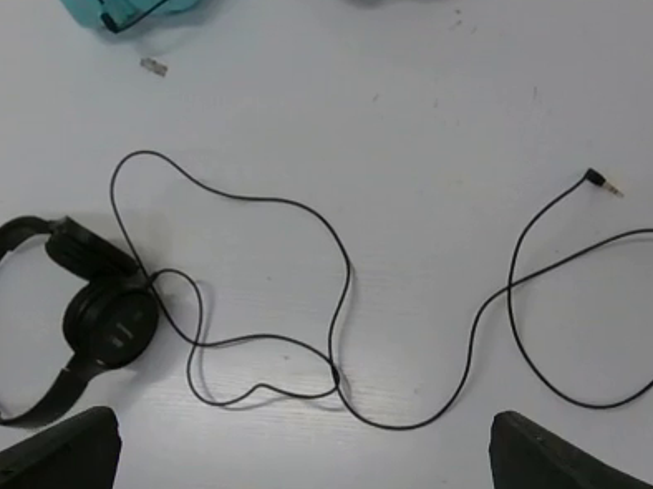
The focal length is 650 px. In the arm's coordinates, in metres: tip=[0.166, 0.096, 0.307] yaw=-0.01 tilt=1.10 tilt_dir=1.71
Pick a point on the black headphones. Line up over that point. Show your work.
Black headphones: at (110, 320)
Going straight down, the gripper lands at: (452, 461)
Error right in the image: about -0.225 m
Error up in the image: about 0.097 m
Image right, in the arm's axes = (cos(yaw), sin(yaw)) = (cos(-0.01), sin(-0.01)) = (1.000, -0.010)
Image up, in the arm's axes = (-sin(yaw), cos(yaw)) = (0.010, 1.000)
Move = error right * image right + error up * image up = -0.225 * (1.000, -0.010) + 0.097 * (0.010, 1.000) = (-0.224, 0.099) m
Goal = tip + move = (0.166, 0.096) + (-0.224, 0.099) = (-0.058, 0.195) m
Length of the move = sqrt((-0.224)^2 + 0.099^2) = 0.245 m
Lined up before the move (within 0.02 m)? 0.245 >= 0.02, so no
